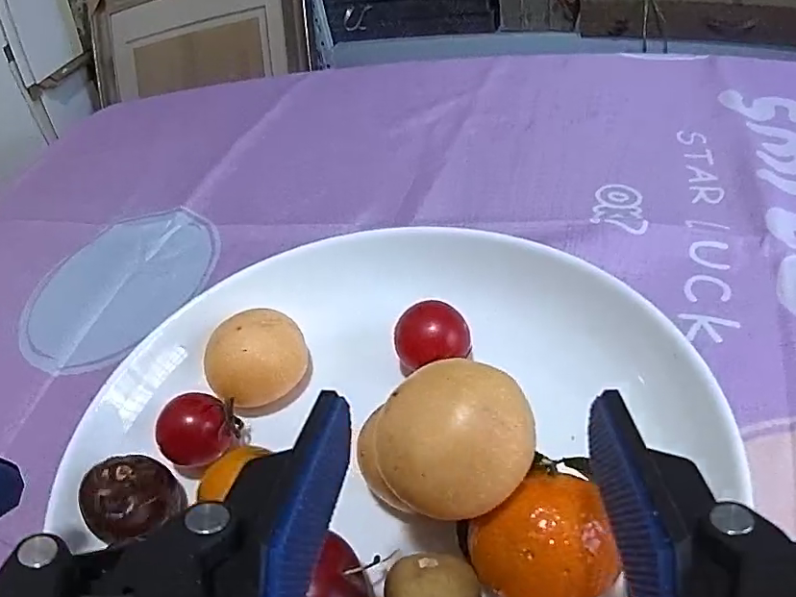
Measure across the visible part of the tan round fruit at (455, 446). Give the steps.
Real size: about 4.3 cm
Opposite edges: (393, 391), (508, 494)
Size in the image = sqrt((508 - 393)^2 + (494 - 391)^2) = 154 px
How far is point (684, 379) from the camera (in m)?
0.197
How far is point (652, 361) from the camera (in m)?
0.210
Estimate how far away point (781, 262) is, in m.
0.278
